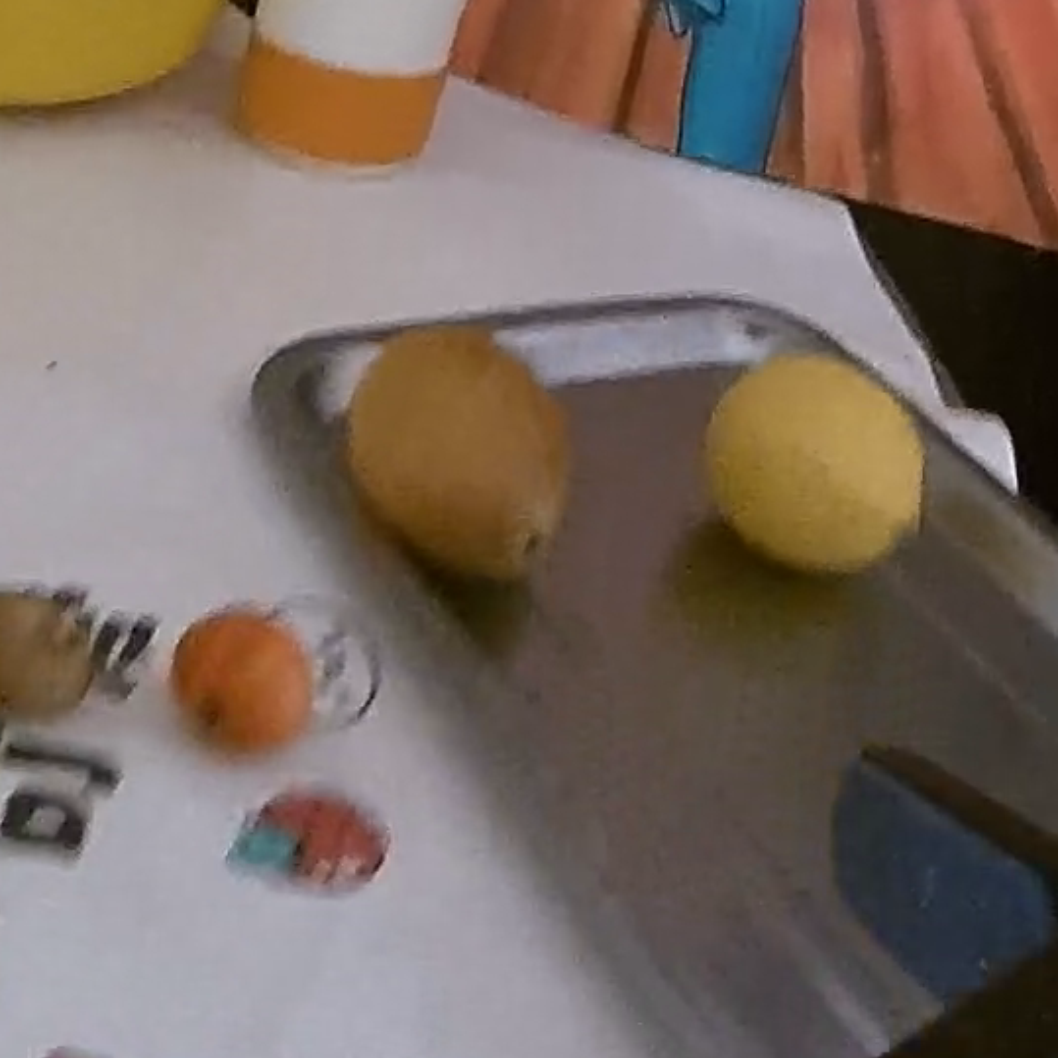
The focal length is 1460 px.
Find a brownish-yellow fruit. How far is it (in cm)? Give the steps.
Position in the image: (456, 448)
Edge pixels: (454, 326), (454, 580)
Size in the image = 580 - 326 = 254 px
Actual size: about 6.3 cm
Distance from the camera = focal length * actual size / size in the image = 1460 * 6.3 / 254 = 36.2 cm
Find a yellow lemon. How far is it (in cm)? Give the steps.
Position in the image: (811, 464)
Edge pixels: (814, 352), (814, 576)
Size in the image = 576 - 352 = 224 px
Actual size: about 6.0 cm
Distance from the camera = focal length * actual size / size in the image = 1460 * 6.0 / 224 = 39.1 cm
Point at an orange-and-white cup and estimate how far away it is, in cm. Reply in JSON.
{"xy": [356, 44], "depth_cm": 53.5}
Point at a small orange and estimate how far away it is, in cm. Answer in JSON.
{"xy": [244, 676], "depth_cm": 28.6}
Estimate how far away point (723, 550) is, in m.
0.39
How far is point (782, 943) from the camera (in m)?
0.28
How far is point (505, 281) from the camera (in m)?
0.52
